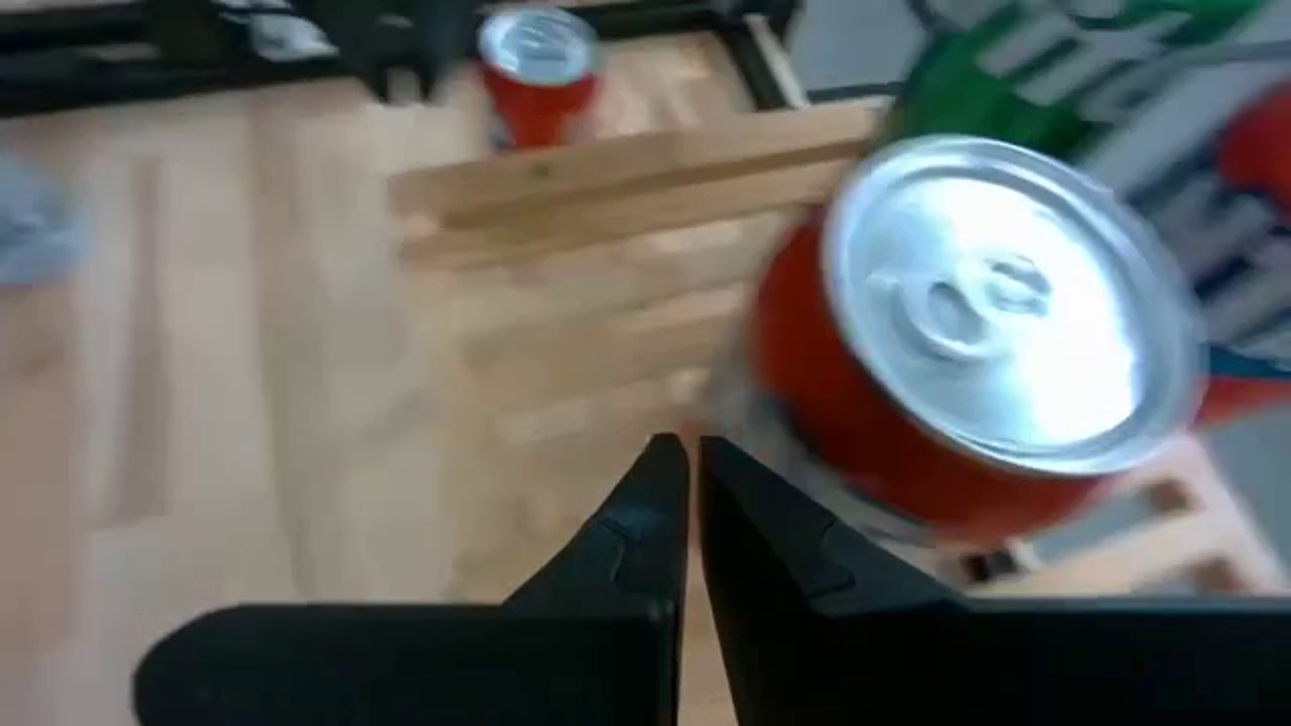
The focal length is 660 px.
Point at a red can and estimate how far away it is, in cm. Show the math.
Location: (539, 61)
Endpoints: (483, 81), (596, 72)
Apparent size = sqrt((596 - 483)**2 + (81 - 72)**2) = 113 px
Actual size ~ 5.7 cm
Depth = focal length * actual size / apparent size = 660 * 5.7 / 113 = 33.3 cm
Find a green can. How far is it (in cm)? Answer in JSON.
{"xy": [1023, 79], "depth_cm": 17.7}
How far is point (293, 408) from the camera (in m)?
0.364
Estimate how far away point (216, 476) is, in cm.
34.5
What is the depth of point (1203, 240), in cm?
14.2
